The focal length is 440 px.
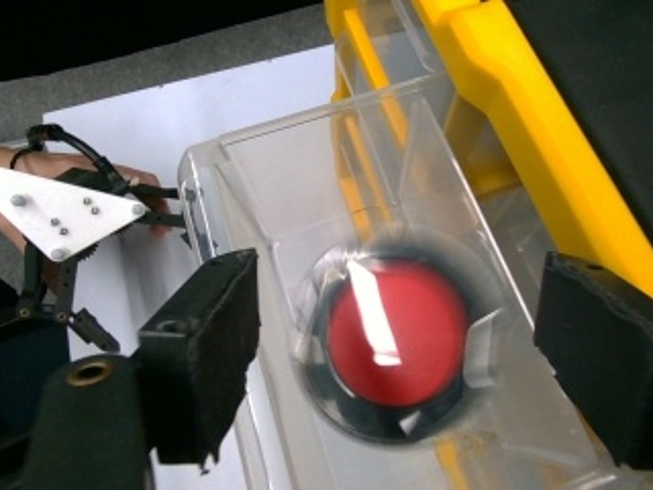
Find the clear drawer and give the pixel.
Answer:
(258, 174)

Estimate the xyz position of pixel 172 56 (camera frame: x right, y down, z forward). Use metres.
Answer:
(-0.384, -0.473, 1.132)

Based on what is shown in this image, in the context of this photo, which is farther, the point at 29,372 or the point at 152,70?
the point at 152,70

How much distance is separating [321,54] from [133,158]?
23.6 cm

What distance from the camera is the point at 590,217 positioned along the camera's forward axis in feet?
0.32

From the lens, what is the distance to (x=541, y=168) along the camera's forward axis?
0.359 ft

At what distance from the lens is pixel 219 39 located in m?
1.14

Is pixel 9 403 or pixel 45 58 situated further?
pixel 45 58

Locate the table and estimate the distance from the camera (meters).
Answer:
(178, 101), 0.502 meters

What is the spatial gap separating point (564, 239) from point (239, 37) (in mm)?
1189

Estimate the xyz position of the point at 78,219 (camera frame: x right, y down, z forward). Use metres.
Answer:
(-0.154, -0.016, 0.285)

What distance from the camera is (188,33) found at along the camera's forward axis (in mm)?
1051

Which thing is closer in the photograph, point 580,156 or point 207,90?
point 580,156

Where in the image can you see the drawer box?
(388,176)

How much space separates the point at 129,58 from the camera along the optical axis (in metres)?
1.16

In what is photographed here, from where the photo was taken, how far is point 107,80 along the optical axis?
1.16 metres

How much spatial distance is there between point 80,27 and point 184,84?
65.9cm

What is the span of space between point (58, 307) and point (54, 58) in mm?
991

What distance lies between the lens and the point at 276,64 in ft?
1.67

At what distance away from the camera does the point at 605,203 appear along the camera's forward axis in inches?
3.94
